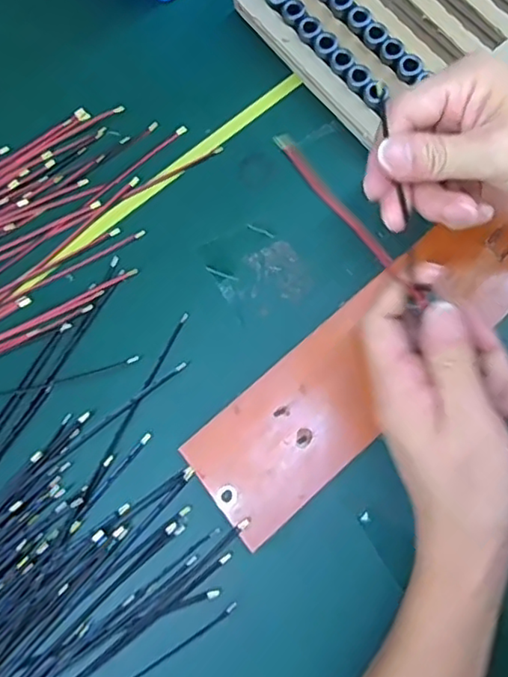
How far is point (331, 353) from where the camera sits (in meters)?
0.38

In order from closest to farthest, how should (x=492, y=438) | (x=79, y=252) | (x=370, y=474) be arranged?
(x=492, y=438) < (x=370, y=474) < (x=79, y=252)

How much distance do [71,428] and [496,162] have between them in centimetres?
29.8

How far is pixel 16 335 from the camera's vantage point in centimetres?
41.9

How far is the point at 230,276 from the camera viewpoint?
408 millimetres

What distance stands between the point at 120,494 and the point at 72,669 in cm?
8.7

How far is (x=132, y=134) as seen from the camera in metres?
0.43

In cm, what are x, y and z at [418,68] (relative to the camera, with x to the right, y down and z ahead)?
(11.1, -18.3, 36.7)

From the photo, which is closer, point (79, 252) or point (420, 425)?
point (420, 425)

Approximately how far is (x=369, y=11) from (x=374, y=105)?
0.07 m

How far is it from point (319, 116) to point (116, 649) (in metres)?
0.34

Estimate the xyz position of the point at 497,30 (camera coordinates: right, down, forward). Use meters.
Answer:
(0.171, -0.217, 0.369)

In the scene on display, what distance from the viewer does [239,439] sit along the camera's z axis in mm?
386

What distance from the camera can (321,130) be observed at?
0.40m

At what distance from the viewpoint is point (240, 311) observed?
40.3 centimetres

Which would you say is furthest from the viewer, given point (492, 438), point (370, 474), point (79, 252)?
point (79, 252)

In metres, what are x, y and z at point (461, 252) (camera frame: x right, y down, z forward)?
(0.139, -0.057, 0.383)

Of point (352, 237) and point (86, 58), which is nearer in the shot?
point (352, 237)

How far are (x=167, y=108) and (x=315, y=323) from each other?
0.630ft

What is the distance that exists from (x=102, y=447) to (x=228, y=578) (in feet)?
0.35

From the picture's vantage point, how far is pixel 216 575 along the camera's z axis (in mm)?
391

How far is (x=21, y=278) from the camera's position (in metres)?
0.43

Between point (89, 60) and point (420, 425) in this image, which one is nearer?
point (420, 425)
